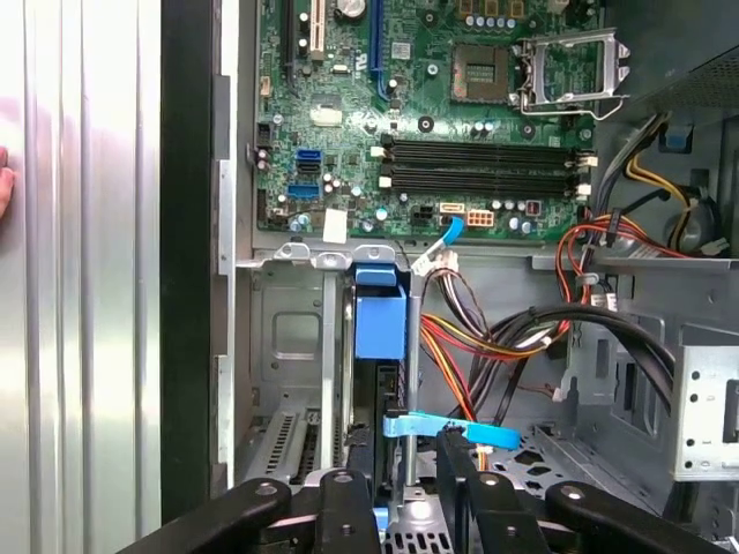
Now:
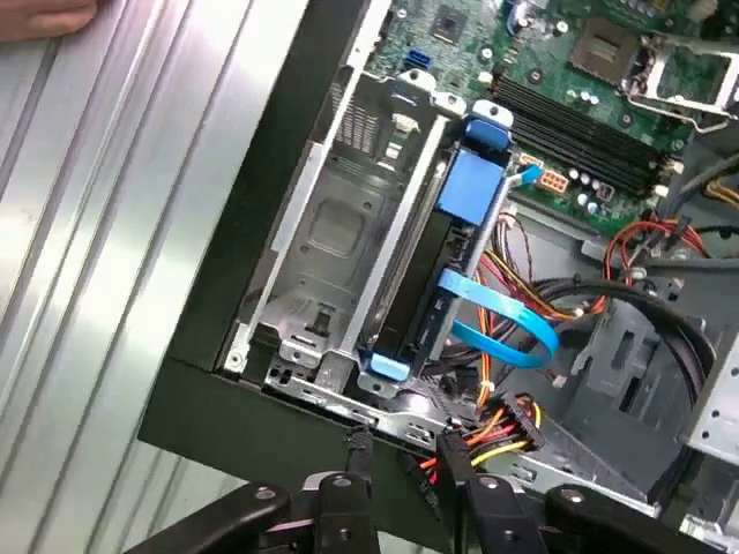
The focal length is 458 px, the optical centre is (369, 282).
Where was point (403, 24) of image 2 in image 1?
[283, 128]
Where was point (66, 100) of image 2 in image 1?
[7, 316]
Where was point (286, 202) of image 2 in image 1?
[215, 419]
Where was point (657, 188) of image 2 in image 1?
[580, 188]
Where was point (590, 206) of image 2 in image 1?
[524, 225]
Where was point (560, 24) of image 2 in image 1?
[430, 68]
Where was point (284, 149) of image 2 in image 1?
[192, 378]
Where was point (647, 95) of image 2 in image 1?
[537, 102]
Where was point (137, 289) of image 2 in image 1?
[139, 458]
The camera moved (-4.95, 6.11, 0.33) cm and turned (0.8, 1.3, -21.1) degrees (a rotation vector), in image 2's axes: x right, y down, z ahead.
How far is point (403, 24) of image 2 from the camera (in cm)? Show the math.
Match in image 1: (283, 128)
Lens distortion: small
Without the rotation = (283, 128) rotated by (-0.8, -1.3, 21.1) degrees = (333, 112)
Parallax in y = 112 − 24 = 88 px
Pixels from centre = 112 − 282 = -170 px
Depth = (focal length × move down − pixels from centre × move ahead) / parallax = (458 × 6.11 − (-170) × 0.33) / 88 = (2798.38 − (-56.1)) / 88 = 2854.48 / 88 = 32.4 cm
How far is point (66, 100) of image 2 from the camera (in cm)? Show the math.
Match in image 1: (7, 316)
Lens distortion: small
Without the rotation = (7, 316) rotated by (-0.8, -1.3, 21.1) degrees = (1, 186)
Parallax in y = 186 − 100 = 86 px
Pixels from centre = 186 − 282 = -96 px
Depth = (focal length × move down − pixels from centre × move ahead) / parallax = (458 × 6.11 − (-96) × 0.33) / 86 = (2798.38 − (-31.68)) / 86 = 2830.06 / 86 = 32.9 cm
